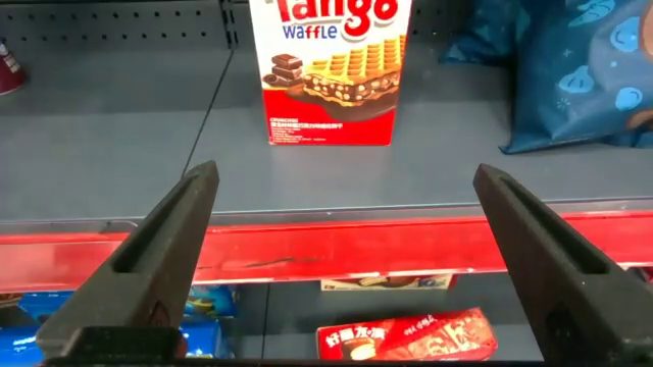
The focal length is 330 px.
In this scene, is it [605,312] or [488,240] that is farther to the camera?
[488,240]

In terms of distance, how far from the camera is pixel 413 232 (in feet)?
0.716

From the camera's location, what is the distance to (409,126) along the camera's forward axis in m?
0.289

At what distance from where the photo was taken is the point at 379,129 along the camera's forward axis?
25.8 centimetres

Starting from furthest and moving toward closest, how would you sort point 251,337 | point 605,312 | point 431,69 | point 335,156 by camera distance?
point 251,337 → point 431,69 → point 335,156 → point 605,312

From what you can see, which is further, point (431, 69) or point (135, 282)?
point (431, 69)

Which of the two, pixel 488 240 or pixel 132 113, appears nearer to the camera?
pixel 488 240

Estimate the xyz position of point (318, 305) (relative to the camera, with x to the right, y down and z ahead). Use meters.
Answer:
(-0.013, 0.232, 0.630)

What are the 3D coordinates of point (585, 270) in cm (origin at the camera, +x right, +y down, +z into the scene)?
(6.2, 2.1, 7.9)

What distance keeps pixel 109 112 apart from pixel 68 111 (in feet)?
0.134

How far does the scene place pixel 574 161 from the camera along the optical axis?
0.822 feet

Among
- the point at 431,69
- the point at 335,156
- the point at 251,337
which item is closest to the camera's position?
the point at 335,156

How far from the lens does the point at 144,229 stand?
84 millimetres

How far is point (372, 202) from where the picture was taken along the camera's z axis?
0.731 ft

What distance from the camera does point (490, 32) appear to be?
1.147 ft

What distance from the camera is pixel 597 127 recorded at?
23.5 centimetres

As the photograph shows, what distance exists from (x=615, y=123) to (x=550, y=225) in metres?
0.208

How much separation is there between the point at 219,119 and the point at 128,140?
78 millimetres

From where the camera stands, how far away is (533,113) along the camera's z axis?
254 millimetres

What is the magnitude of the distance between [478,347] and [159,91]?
50.4 cm

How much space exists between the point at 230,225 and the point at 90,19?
365 millimetres

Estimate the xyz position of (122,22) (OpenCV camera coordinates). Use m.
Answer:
(-0.248, -0.196, 0.402)

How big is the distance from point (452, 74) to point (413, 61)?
5.0 cm
